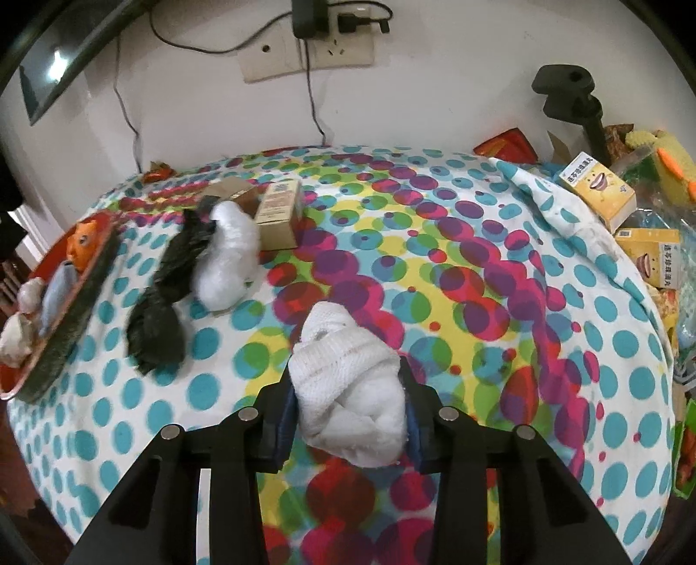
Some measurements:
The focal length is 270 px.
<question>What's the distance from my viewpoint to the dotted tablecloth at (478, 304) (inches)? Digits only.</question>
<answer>5.7</answer>
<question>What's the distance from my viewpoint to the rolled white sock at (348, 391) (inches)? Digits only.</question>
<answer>3.7</answer>
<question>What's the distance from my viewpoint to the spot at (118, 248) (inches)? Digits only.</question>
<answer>9.6</answer>
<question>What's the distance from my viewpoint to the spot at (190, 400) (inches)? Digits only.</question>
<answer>5.0</answer>
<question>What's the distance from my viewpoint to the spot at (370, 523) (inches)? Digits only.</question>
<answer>3.3</answer>
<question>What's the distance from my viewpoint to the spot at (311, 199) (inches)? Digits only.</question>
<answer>9.3</answer>
